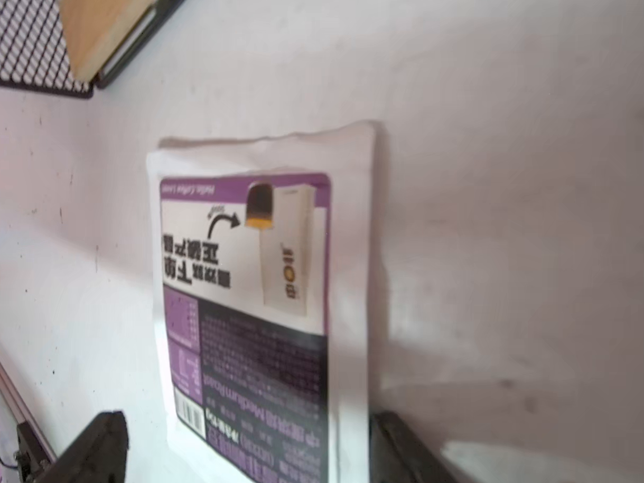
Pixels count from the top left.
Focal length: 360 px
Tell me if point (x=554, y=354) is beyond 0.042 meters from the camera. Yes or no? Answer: Yes
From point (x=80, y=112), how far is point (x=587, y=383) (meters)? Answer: 0.233 meters
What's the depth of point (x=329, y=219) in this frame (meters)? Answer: 0.103 meters
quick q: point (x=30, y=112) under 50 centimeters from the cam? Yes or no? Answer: Yes
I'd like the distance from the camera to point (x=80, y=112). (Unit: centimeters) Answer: 18.0 centimeters
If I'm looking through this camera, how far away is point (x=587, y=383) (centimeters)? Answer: 7.9 centimeters
